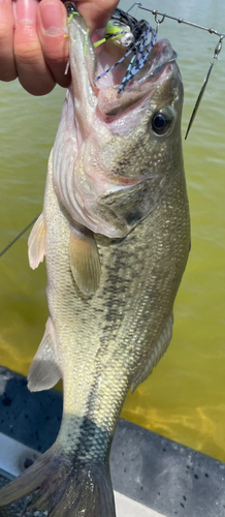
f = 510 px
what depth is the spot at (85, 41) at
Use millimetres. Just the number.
351
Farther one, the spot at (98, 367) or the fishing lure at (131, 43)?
spot at (98, 367)
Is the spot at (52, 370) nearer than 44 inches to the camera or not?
yep
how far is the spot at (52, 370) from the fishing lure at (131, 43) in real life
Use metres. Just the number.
0.284
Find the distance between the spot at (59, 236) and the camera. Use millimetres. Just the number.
436
